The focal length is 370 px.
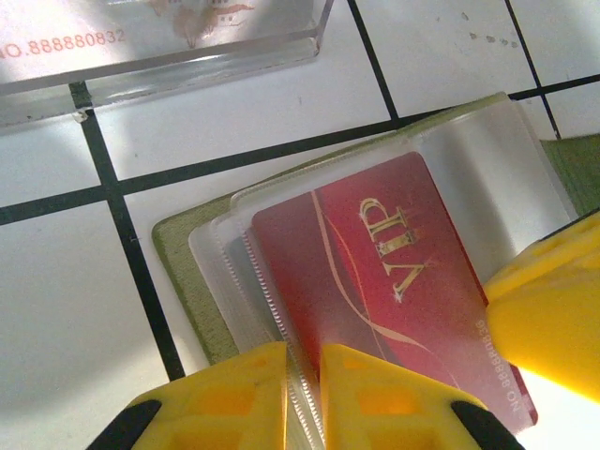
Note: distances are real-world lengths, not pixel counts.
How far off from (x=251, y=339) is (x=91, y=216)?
5.0 cm

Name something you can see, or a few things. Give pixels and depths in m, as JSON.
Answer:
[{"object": "red card", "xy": [394, 282], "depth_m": 0.101}]

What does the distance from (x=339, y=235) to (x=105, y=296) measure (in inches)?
2.37

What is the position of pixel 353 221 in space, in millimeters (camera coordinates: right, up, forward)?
(15, 1, 101)

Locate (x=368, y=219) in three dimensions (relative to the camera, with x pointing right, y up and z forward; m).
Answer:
(0.019, 0.002, 0.102)

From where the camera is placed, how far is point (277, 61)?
0.395 feet

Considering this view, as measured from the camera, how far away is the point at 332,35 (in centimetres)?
13.2

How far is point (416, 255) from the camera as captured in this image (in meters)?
0.10

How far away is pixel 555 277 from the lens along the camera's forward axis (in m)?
0.09

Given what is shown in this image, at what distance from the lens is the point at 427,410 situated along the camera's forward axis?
2.44 inches

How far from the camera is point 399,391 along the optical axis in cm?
7.1

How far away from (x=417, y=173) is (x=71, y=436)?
0.358 feet

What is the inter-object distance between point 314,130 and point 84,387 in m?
0.10

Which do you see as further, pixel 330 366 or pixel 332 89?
pixel 332 89

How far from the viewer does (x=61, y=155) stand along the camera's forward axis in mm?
90

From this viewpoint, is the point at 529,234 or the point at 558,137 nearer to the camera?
the point at 529,234

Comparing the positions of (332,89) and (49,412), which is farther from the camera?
(332,89)

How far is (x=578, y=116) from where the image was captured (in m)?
0.19
